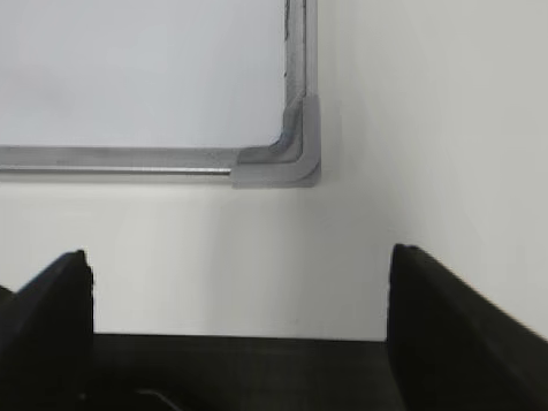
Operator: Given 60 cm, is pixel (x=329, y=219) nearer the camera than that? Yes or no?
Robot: Yes
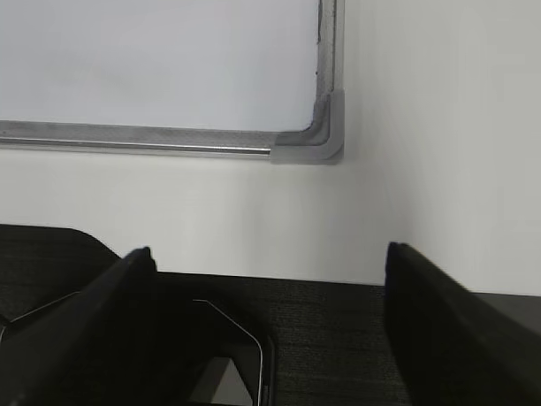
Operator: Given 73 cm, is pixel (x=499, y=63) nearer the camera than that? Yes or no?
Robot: Yes
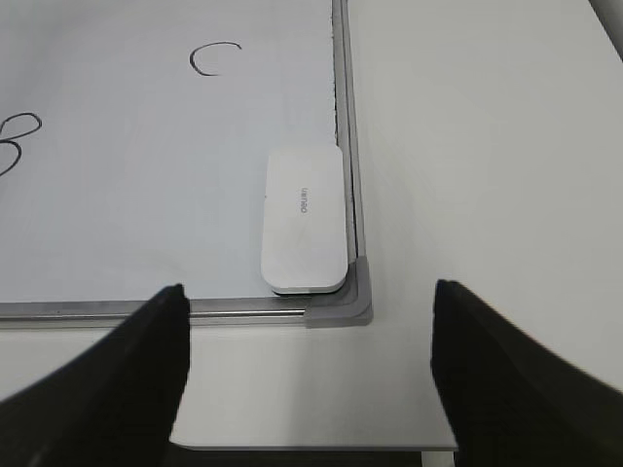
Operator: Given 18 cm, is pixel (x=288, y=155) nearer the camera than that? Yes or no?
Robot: No
